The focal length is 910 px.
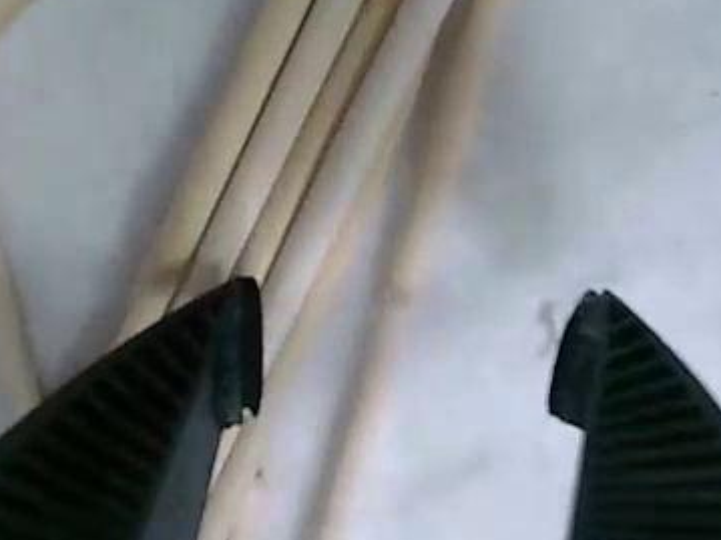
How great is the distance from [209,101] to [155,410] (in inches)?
1.88

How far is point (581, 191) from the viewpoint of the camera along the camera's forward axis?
5.37 inches

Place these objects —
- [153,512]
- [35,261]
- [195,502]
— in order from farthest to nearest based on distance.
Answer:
[35,261]
[195,502]
[153,512]

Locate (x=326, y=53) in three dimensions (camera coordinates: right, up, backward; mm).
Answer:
(-5, 31, -126)

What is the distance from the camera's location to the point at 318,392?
14.8 centimetres

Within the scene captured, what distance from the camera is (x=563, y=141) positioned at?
0.133 meters

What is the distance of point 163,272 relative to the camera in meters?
0.138

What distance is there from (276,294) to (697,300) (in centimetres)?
6.4

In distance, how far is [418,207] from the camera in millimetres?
136

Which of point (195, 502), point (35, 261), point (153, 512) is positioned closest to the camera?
point (153, 512)

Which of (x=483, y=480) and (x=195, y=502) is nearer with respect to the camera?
(x=195, y=502)

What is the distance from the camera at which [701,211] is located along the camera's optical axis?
13.8 cm

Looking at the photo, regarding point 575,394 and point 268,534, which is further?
point 268,534

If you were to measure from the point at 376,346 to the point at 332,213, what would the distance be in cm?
2.3

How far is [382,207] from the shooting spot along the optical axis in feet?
0.447

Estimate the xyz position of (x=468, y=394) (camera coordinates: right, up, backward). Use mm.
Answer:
(17, -19, -148)

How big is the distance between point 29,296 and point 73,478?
5.5 cm

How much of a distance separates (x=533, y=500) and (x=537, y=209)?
5.0 cm

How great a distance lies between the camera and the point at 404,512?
0.156m

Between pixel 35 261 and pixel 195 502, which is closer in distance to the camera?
pixel 195 502

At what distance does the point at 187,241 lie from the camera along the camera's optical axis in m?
0.136

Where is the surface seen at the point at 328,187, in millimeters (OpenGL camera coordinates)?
(-5, 12, -134)

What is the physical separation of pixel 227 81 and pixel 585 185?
0.054m
